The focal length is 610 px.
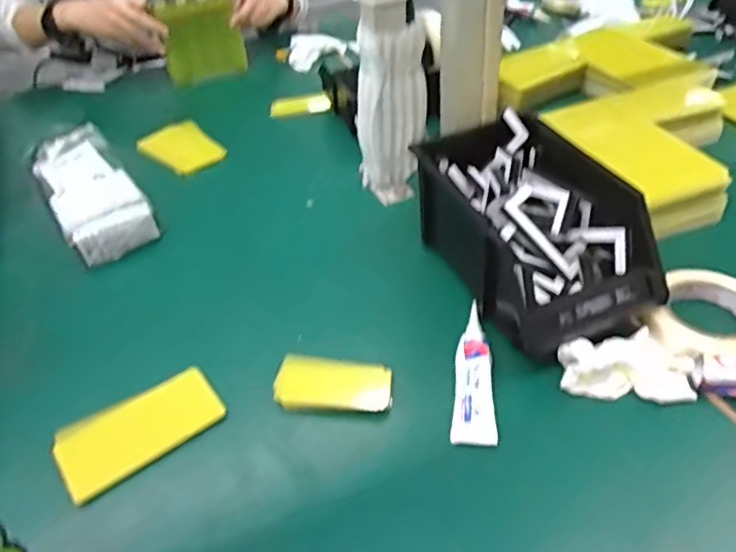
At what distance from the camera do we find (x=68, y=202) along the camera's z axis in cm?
75.4

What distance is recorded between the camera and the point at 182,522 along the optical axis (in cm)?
50.5

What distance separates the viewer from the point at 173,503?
51.1 cm

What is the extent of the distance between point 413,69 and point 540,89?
1.068ft

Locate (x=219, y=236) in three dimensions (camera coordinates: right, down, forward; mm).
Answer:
(-183, -48, 752)

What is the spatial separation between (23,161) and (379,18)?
566mm

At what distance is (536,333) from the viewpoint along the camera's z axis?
21.32 inches

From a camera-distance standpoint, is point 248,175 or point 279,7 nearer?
point 248,175

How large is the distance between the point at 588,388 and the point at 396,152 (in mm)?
396

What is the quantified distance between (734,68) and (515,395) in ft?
2.68

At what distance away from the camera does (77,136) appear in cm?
86.7

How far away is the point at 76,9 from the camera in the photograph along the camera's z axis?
1081 millimetres

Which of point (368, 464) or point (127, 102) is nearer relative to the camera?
point (368, 464)

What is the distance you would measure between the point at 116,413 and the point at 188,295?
0.17 meters

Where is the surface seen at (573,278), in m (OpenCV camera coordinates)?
(0.206, 0.003, 0.603)

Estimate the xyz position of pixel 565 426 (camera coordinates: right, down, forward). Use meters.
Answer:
(0.175, 0.134, 0.535)

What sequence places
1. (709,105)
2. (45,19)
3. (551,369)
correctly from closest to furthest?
(551,369), (709,105), (45,19)

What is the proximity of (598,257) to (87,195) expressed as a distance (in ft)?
1.97

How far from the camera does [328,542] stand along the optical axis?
501mm

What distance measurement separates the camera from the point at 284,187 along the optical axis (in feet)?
2.69

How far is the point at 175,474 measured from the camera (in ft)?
1.73

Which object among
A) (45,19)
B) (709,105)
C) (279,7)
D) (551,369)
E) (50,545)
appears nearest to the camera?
(50,545)

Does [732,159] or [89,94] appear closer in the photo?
[732,159]
